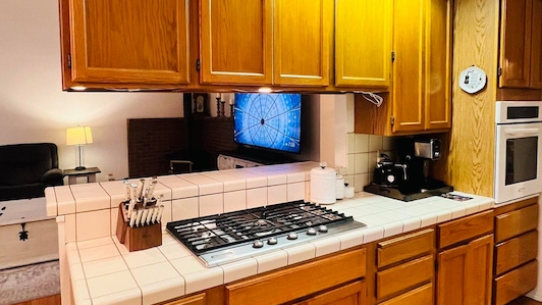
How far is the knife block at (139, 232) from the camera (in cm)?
146.3
